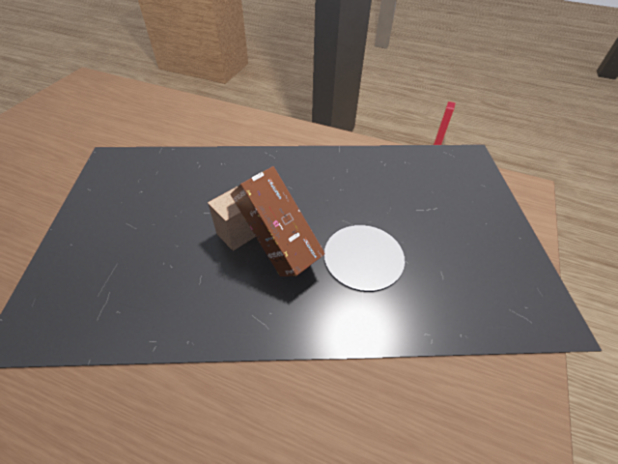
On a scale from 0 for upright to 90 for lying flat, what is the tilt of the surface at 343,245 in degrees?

About 90 deg

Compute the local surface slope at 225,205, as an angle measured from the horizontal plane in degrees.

About 0 deg

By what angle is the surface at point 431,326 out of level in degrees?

About 0 deg

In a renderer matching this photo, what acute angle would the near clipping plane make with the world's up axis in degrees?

About 50 deg

